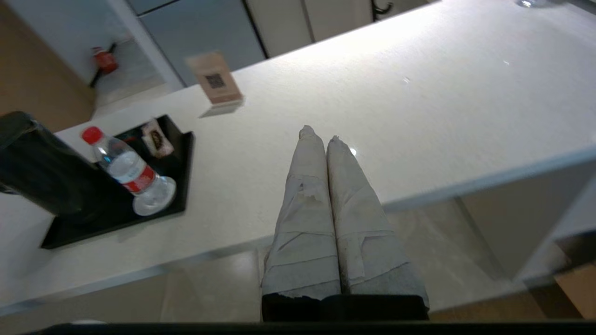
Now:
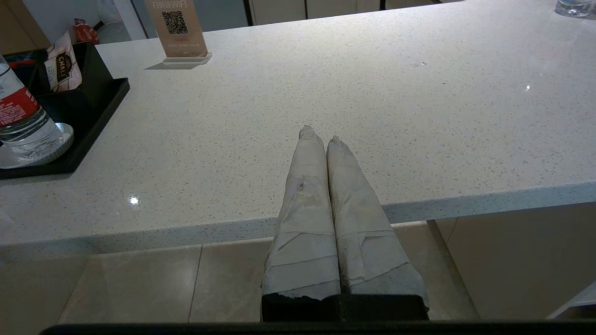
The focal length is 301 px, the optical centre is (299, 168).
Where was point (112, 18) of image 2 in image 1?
[122, 37]
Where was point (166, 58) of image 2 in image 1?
[212, 105]
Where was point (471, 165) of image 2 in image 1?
[443, 164]
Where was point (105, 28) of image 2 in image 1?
[119, 48]
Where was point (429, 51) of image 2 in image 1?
[412, 65]
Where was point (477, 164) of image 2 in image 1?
[447, 163]
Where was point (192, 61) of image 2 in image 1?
[231, 104]
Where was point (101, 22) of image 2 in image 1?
[114, 44]
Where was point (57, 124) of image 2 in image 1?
[162, 178]
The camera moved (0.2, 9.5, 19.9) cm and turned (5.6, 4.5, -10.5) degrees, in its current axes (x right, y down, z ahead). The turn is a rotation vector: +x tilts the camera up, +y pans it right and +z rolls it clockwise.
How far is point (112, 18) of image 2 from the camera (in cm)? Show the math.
Same point in image 1: (122, 37)
Lens distortion: small
With the camera's turn undone = (122, 37) rotated by (-5.6, -4.5, 10.5) degrees = (122, 34)
Shift in y = 34 - 18 = 16 px
Pixels from centre = 34 - 168 = -134 px
Depth = (focal length * move down - pixels from centre * move ahead) / shift = (301 * 9.5 - (-134) * 19.9) / 16 = (2859.5 - (-2666.6)) / 16 = 5526.1 / 16 = 345.4 cm
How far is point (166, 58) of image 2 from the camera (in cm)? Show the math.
Same point in image 1: (212, 105)
Lens distortion: small
With the camera's turn undone = (212, 105) rotated by (-5.6, -4.5, 10.5) degrees = (198, 117)
Shift in y = 117 - 58 = 59 px
Pixels from centre = 117 - 168 = -51 px
Depth = (focal length * move down - pixels from centre * move ahead) / shift = (301 * 9.5 - (-51) * 19.9) / 59 = (2859.5 - (-1014.9)) / 59 = 3874.4 / 59 = 65.7 cm
